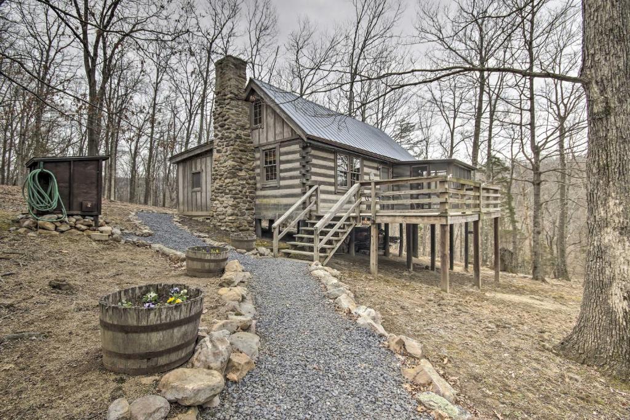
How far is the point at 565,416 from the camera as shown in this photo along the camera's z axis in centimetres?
334

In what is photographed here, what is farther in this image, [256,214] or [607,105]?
[256,214]

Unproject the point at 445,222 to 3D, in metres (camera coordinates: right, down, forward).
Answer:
(3.52, 0.33, 8.20)

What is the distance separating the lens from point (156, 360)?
2719 millimetres

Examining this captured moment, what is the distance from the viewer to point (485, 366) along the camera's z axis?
432 cm

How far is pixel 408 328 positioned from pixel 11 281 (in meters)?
6.44

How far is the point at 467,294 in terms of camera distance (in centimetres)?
843

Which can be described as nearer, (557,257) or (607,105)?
(607,105)

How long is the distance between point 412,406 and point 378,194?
7.34 m

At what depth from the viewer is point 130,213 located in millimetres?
12922

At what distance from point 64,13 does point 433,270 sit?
12943 millimetres

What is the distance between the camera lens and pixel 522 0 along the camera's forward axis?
8.84 metres

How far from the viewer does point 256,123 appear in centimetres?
1309

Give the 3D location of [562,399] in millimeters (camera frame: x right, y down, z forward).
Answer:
(2960, 2265, 3641)

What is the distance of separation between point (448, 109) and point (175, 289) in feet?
68.1

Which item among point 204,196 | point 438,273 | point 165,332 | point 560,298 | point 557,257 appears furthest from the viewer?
point 557,257

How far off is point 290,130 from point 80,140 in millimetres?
17423

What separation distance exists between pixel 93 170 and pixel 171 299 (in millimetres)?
6912

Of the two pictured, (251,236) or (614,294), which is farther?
(251,236)

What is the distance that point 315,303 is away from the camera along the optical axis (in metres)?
5.38

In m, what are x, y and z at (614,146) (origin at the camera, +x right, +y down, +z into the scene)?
(4.32, -0.92, 4.39)

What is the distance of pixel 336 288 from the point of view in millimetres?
5945

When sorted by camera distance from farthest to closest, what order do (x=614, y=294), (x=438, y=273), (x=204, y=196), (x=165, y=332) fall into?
1. (x=204, y=196)
2. (x=438, y=273)
3. (x=614, y=294)
4. (x=165, y=332)
